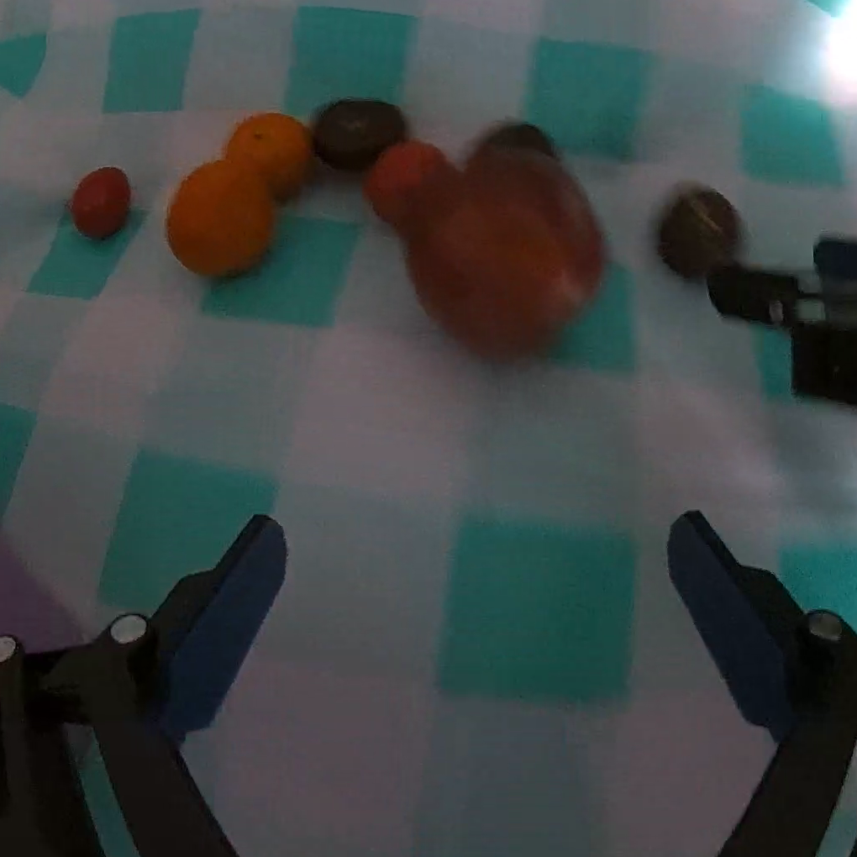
To pan the camera from the lone dark fruit located at (697, 230) toward the large red apple located at (506, 248), which way should it turn, right or left? -> left
To slide the lone dark fruit located at (697, 230) toward the large red apple located at (506, 248), which way should I push it, left or right, from the camera's view? -> left
